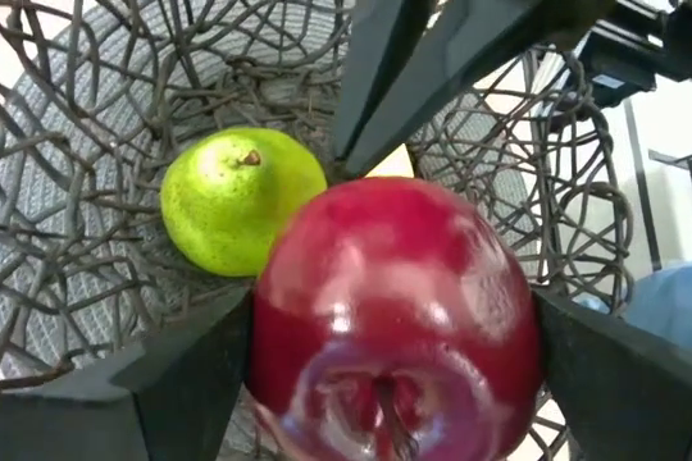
Which way is the pear from the gripper, left or right?
Answer: Hmm, left.
Vertical misalignment, gripper frame, to the pear: how much and which way?
Answer: Offset is 0.012 m up.
What's the camera's distance to the pear?
Answer: 0.167 m, roughly.
my fingertips and the red apple, less than 0.05 m apart? Yes or no?
Answer: Yes.
